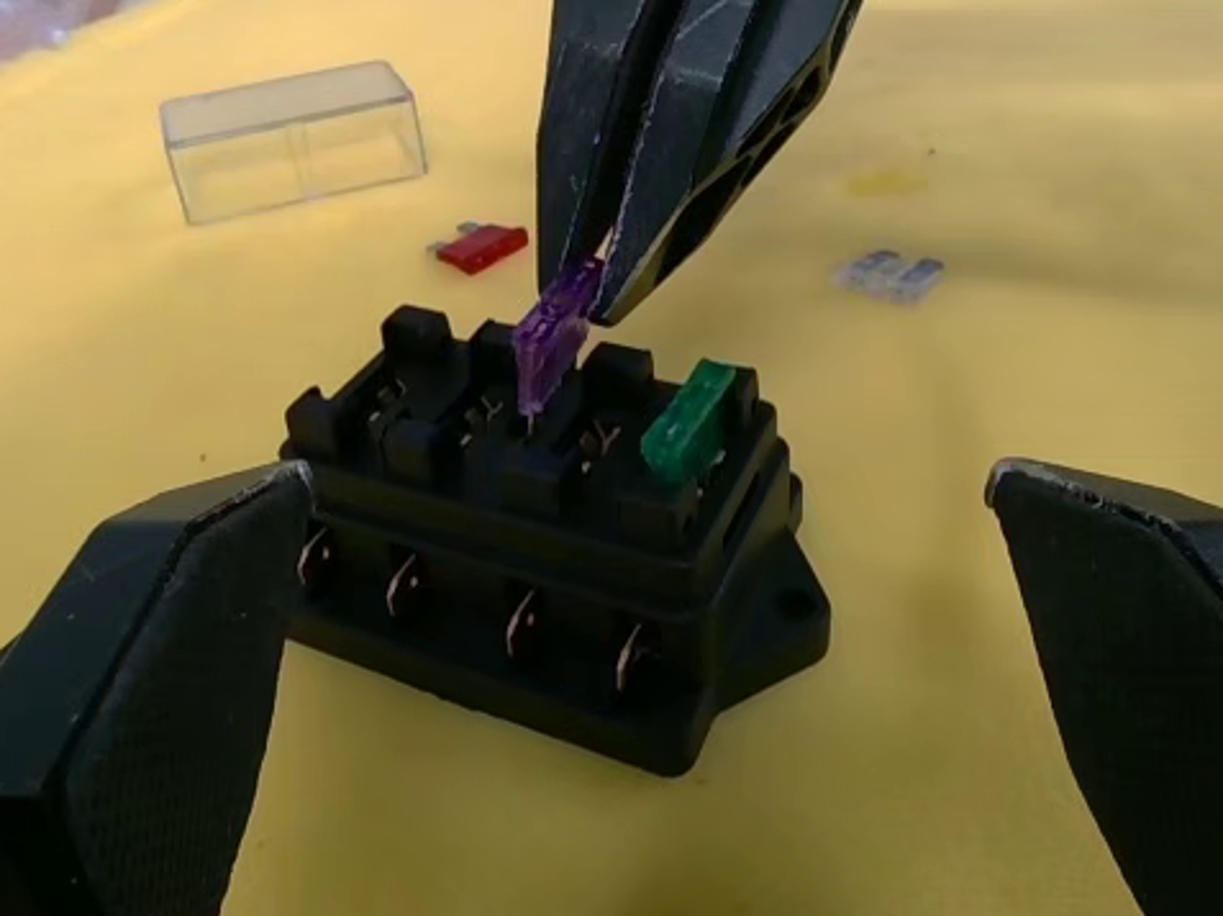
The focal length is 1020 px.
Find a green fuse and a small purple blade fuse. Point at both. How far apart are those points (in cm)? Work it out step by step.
Green fuse: at (685, 422), depth ≈ 12.4 cm
Small purple blade fuse: at (552, 347), depth ≈ 13.3 cm
Difference across the image ≈ 1.9 cm
Depth difference = 13.3 - 12.4 = 0.9 cm
Straight-line distance = sqrt(difference across the image^2 + depth difference^2) = sqrt(1.9^2 + 0.9^2) = 2.1 cm
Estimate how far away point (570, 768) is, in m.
0.123
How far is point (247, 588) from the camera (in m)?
0.082
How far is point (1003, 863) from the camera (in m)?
0.106
